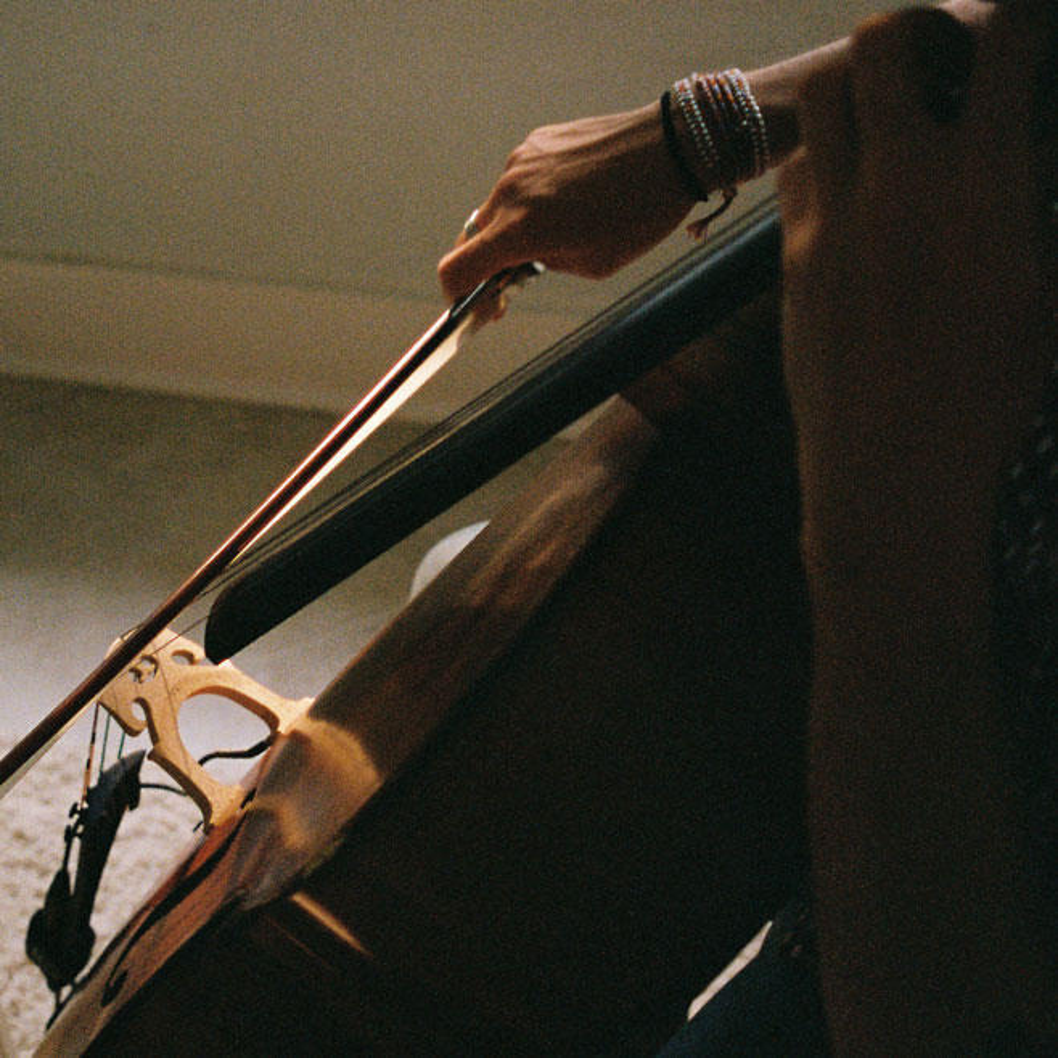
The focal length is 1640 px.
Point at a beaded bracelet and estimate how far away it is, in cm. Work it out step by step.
Location: (717, 135)
Edges: (705, 232), (713, 74)
Apparent size = √((713 − 705)² + (232 − 74)²) = 158 px
Actual size ≈ 8.0 cm
Distance from the camera = focal length × actual size ÷ apparent size = 1640 × 8.0 ÷ 158 = 83.0 cm
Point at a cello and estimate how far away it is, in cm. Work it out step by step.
Location: (521, 775)
Edges: (245, 1052), (791, 460)
Apparent size = √((791 − 245)² + (1052 − 460)²) = 805 px
Actual size ≈ 36.9 cm
Distance from the camera = focal length × actual size ÷ apparent size = 1640 × 36.9 ÷ 805 = 75.2 cm
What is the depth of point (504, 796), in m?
0.745
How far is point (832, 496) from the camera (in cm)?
57.3
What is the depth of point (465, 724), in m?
0.735
